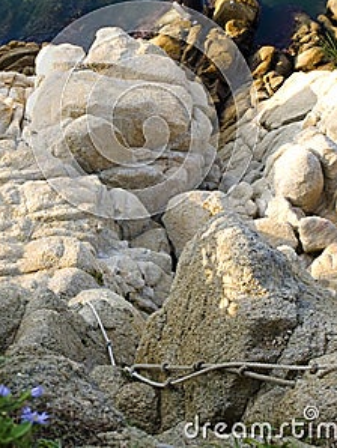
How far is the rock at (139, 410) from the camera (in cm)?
443.8
